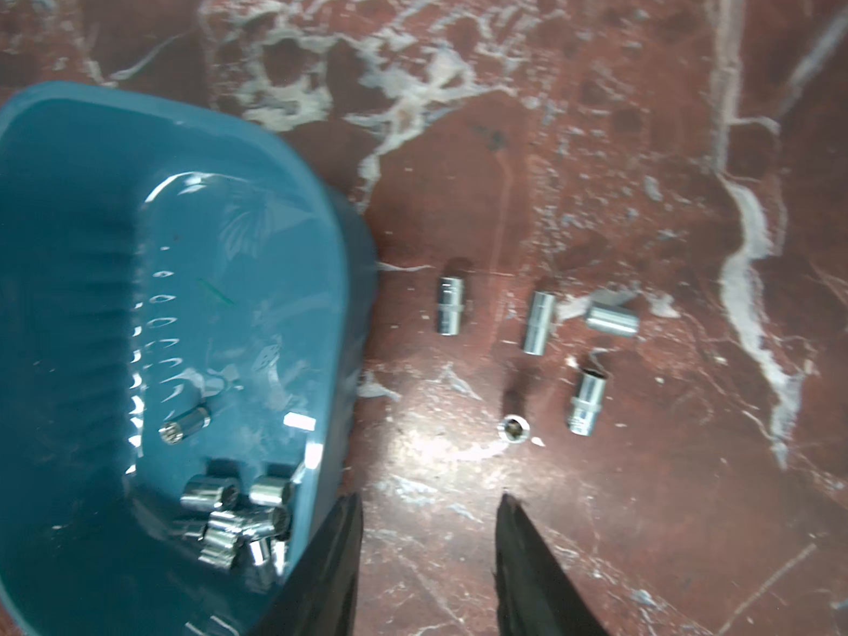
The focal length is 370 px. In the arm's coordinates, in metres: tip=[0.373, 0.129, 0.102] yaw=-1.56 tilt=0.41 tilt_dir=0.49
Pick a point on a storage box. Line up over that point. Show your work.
Storage box: at (53, 268)
Spot straight below the gripper: (462, 396)
Gap right in the image ≈ -0.193 m
Gap up in the image ≈ 0.059 m
Image right, in the arm's axes = (cos(yaw), sin(yaw)) = (cos(-1.56), sin(-1.56)) = (0.011, -1.000)
Image up, in the arm's axes = (-sin(yaw), cos(yaw)) = (1.000, 0.011)
Move = gap right · image right + gap up · image up = -0.193 · (0.011, -1.000) + 0.059 · (1.000, 0.011) = (0.057, 0.194) m
New position = tip + move = (0.373, 0.129) + (0.057, 0.194) = (0.430, 0.323) m
Distance to move = √(0.057² + 0.194²) = 0.202 m
Lined up before moving (within 0.02 m)? 0.202 ≥ 0.02, so no
